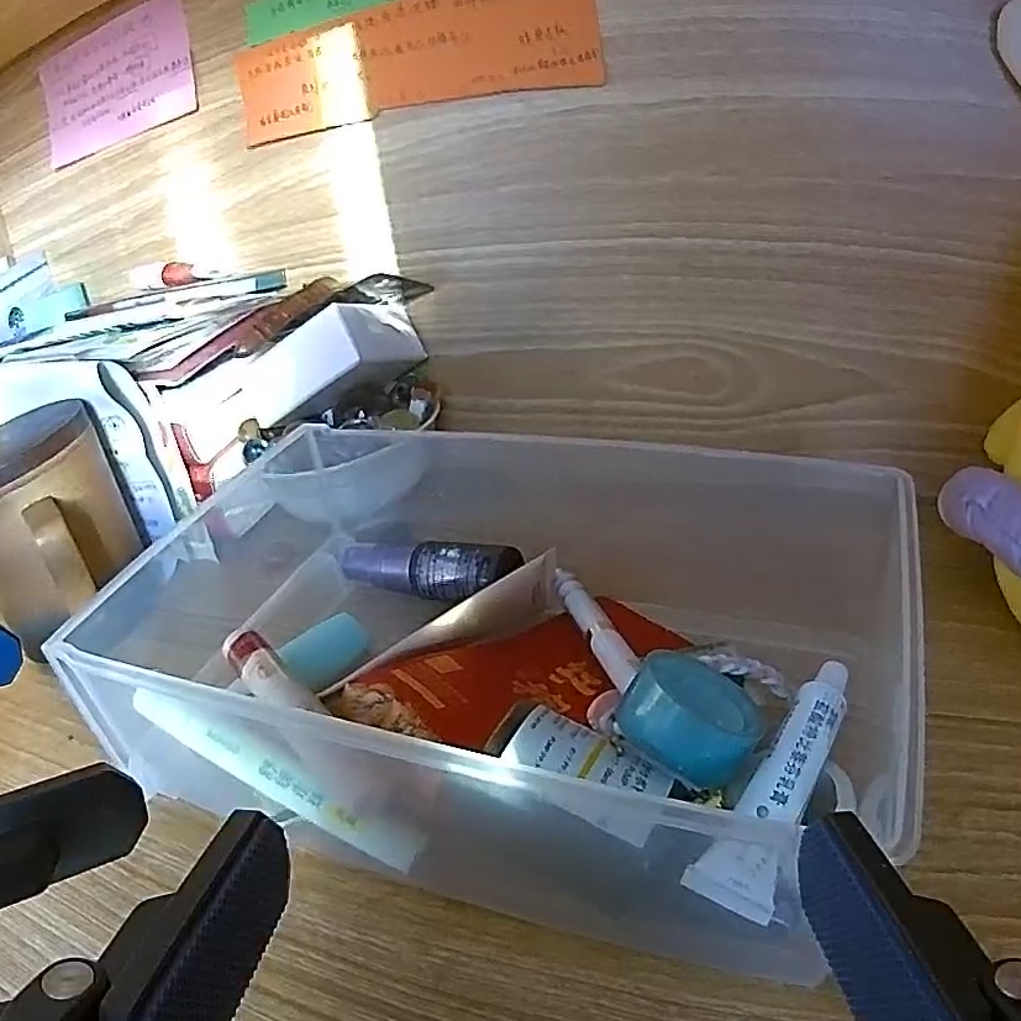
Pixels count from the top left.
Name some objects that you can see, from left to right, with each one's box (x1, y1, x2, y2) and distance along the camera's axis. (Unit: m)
clear plastic bin: [46, 427, 925, 984], 0.279 m
white ointment tube: [132, 688, 426, 874], 0.206 m
white cardboard box: [154, 304, 428, 460], 0.342 m
red paper packet: [325, 599, 688, 751], 0.247 m
purple bottle: [340, 541, 525, 602], 0.317 m
white bottle: [488, 702, 678, 848], 0.195 m
teal round container: [615, 651, 764, 790], 0.198 m
white bottle: [681, 661, 849, 926], 0.156 m

